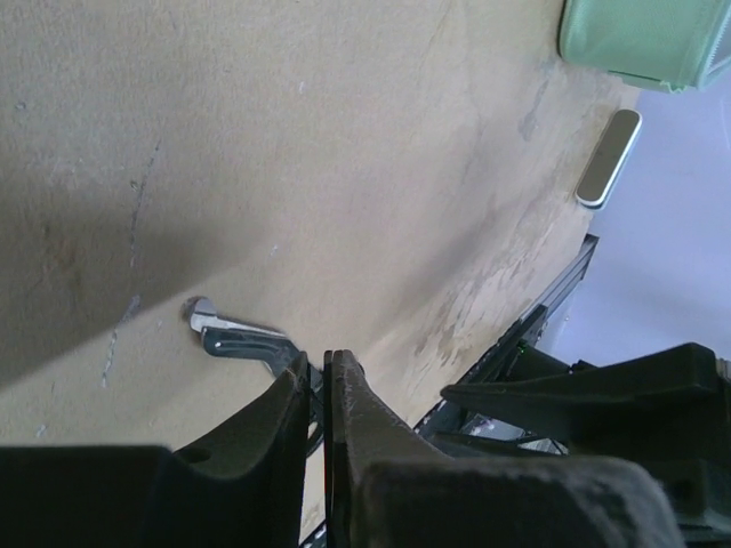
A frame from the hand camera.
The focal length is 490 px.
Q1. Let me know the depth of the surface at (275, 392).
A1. about 11 centimetres

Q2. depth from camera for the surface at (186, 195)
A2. about 14 centimetres

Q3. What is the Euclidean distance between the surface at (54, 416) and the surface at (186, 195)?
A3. about 7 centimetres

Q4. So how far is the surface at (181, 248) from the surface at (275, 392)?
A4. about 6 centimetres

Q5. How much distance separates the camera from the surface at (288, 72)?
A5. about 15 centimetres

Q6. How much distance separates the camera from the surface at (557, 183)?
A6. about 46 centimetres

